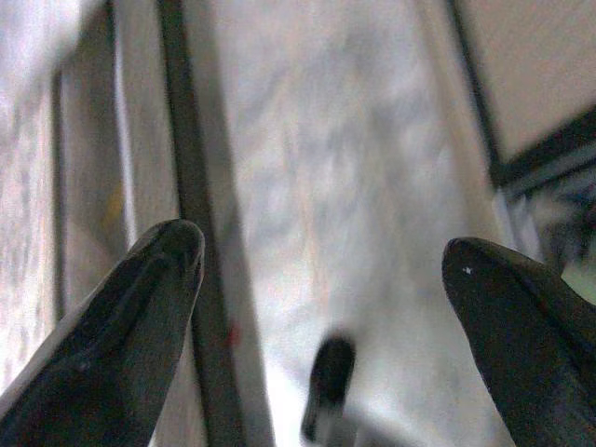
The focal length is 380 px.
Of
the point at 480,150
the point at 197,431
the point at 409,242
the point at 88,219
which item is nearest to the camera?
the point at 88,219

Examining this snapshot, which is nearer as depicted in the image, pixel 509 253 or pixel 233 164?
pixel 509 253

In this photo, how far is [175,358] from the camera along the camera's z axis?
0.085m

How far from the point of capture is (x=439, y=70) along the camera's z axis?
2.253 feet

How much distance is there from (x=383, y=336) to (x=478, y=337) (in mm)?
607

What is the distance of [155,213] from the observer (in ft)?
1.296

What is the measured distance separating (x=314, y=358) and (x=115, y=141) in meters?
0.480

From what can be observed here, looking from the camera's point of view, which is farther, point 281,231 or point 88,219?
point 281,231

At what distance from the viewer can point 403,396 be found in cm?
64.3

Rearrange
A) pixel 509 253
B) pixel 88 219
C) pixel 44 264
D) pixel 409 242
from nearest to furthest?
pixel 509 253
pixel 44 264
pixel 88 219
pixel 409 242

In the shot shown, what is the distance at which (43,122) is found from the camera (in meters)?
0.298

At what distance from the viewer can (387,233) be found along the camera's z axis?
693 millimetres

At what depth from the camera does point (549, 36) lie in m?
0.431

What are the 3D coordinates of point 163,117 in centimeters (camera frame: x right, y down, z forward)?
(-17.2, -13.3, 46.7)

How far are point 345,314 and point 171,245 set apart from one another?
2.022 feet

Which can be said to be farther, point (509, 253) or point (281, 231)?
point (281, 231)

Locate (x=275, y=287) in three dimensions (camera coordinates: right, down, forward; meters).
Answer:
(-0.048, 0.113, 0.683)

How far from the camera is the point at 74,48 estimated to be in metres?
0.318

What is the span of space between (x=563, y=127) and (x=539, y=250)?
22.7 centimetres

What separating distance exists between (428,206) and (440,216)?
1.13 inches

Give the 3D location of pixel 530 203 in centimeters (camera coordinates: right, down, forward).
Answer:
(36.5, -3.4, 60.0)

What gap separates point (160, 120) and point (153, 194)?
11.1 cm

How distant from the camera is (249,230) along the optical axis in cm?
70.3
